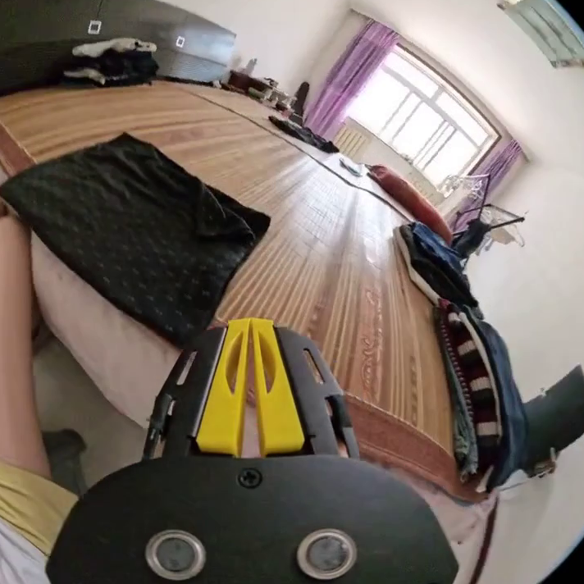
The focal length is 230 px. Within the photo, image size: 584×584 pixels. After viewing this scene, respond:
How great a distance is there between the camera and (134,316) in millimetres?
226

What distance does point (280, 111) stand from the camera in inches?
98.08

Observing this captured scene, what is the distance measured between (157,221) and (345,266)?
1.312 ft

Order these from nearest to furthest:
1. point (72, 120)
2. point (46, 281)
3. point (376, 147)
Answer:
point (46, 281)
point (72, 120)
point (376, 147)

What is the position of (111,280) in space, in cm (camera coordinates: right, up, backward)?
(-22.0, 1.5, -22.7)

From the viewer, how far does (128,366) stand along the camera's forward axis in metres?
0.219

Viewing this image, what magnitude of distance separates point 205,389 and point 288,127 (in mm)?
1579

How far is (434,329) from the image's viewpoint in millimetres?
571

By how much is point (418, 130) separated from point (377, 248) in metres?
4.878

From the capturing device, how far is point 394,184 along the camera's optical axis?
4.685ft

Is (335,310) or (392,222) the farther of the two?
(392,222)

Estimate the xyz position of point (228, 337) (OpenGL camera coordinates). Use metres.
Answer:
(-0.027, -0.020, -0.097)

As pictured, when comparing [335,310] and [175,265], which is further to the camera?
[335,310]

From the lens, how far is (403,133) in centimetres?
376.0

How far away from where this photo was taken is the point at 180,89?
3.035 feet

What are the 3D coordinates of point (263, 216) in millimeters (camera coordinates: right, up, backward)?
(-55, 154, -455)

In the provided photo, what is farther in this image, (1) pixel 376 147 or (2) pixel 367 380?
(1) pixel 376 147

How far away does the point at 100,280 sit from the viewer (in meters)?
0.219

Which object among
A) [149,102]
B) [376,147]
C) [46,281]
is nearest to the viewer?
[46,281]

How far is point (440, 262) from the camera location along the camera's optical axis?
68.2cm

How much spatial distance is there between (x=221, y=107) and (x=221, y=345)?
1.391m

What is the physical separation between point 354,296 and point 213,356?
0.407m

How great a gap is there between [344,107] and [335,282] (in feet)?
15.234
